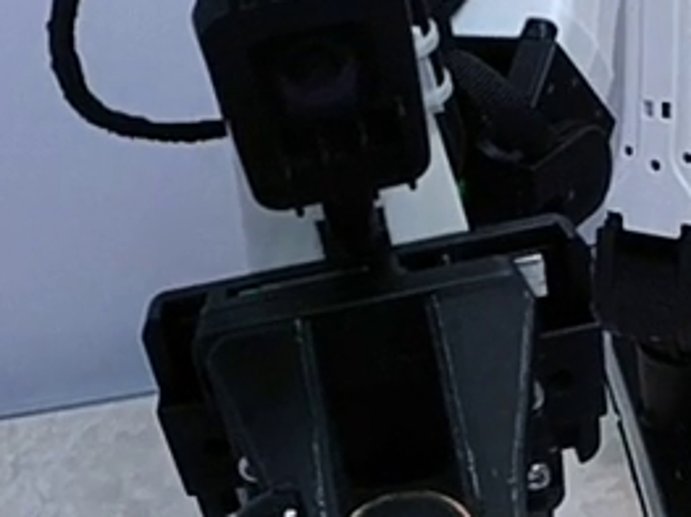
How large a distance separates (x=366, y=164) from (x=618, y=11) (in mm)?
223

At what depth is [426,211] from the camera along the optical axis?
20.7 centimetres

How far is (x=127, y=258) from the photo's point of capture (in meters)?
0.77

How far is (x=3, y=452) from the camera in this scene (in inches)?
28.45

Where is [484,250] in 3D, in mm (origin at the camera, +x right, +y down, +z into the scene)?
(31, -2, 205)

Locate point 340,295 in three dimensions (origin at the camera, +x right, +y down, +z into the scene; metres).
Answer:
(-0.001, 0.007, 0.190)

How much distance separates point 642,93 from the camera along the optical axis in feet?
1.49

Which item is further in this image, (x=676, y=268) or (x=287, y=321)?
(x=676, y=268)

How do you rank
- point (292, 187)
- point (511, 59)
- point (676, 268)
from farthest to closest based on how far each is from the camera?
point (676, 268)
point (511, 59)
point (292, 187)

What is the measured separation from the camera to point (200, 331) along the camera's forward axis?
0.620ft

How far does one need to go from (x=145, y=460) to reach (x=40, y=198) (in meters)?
0.24

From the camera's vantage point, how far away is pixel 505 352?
0.17 meters

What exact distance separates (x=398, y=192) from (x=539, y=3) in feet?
0.49

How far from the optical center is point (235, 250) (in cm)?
76.1

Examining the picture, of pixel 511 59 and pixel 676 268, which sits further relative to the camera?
pixel 676 268

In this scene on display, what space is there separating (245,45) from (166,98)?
567mm

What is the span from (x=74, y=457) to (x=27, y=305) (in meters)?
0.17

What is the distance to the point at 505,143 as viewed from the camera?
29.1 cm

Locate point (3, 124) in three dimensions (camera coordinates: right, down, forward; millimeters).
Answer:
(-274, -108, 707)

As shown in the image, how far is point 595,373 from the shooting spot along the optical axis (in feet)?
0.67

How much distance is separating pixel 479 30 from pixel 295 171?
0.588 ft

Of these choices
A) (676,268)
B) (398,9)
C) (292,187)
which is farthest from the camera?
(676,268)
